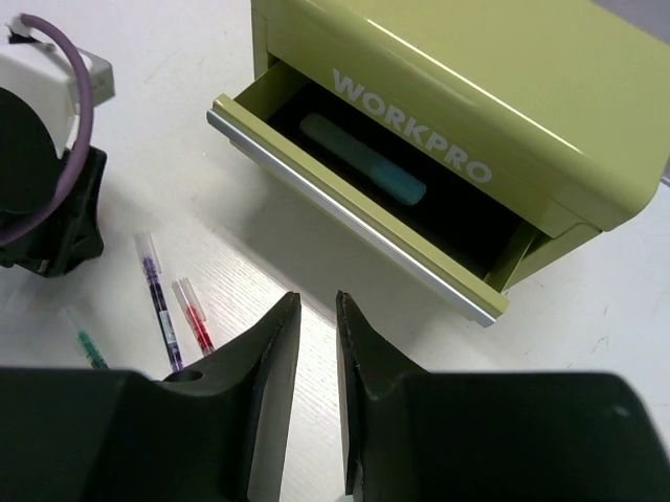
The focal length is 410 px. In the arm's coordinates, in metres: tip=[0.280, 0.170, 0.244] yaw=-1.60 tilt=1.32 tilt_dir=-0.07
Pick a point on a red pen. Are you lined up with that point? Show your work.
Red pen: at (182, 287)
Going straight down, the gripper lands at: (293, 385)
Gap right in the image ≈ -0.104 m
Gap up in the image ≈ 0.083 m
Image right, in the arm's axes = (cos(yaw), sin(yaw)) = (cos(-1.60), sin(-1.60)) = (-0.029, -1.000)
Image up, in the arm's axes = (-sin(yaw), cos(yaw)) = (1.000, -0.029)
Move = gap right × image right + gap up × image up = -0.104 × (-0.029, -1.000) + 0.083 × (1.000, -0.029) = (0.086, 0.102) m
Goal = tip + move = (0.280, 0.170) + (0.086, 0.102) = (0.366, 0.272) m
Length of the move = √(0.086² + 0.102²) = 0.133 m
Lined up (within 0.02 m)? 0.133 ≥ 0.02, so no
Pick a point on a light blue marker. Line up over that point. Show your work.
Light blue marker: at (392, 178)
Going straight down, the gripper lands at: (293, 385)
Gap right in the image ≈ 0.069 m
Gap up in the image ≈ 0.149 m
Image right, in the arm's axes = (cos(yaw), sin(yaw)) = (cos(-1.60), sin(-1.60)) = (-0.029, -1.000)
Image up, in the arm's axes = (-sin(yaw), cos(yaw)) = (1.000, -0.029)
Move = gap right × image right + gap up × image up = 0.069 × (-0.029, -1.000) + 0.149 × (1.000, -0.029) = (0.147, -0.073) m
Goal = tip + move = (0.280, 0.170) + (0.147, -0.073) = (0.427, 0.097) m
Length of the move = √(0.147² + (-0.073)²) = 0.164 m
Lined up before moving (within 0.02 m)? 0.164 ≥ 0.02, so no
